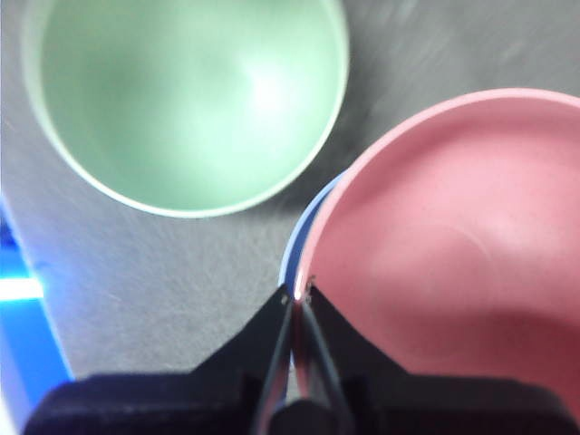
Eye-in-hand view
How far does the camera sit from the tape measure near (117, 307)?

no tape measure in view

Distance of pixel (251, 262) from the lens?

26.4 centimeters

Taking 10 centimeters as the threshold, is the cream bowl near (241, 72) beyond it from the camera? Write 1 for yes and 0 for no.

not in view

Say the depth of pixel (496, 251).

17.4 centimeters

